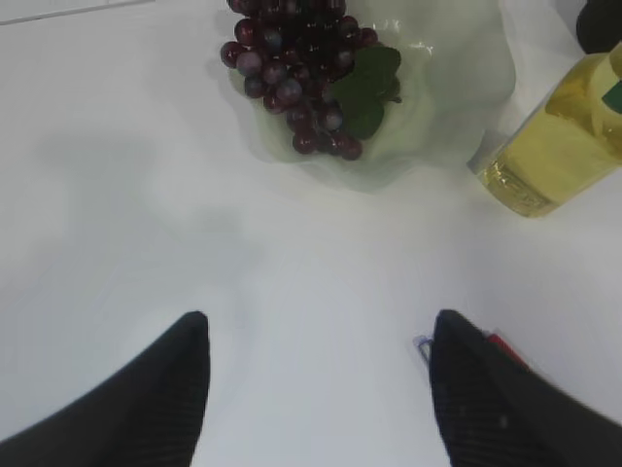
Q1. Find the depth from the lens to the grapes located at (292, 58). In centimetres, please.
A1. 36.4 cm

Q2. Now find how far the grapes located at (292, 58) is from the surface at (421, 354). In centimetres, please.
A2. 24.3 cm

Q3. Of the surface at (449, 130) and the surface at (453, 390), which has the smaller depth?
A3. The surface at (453, 390)

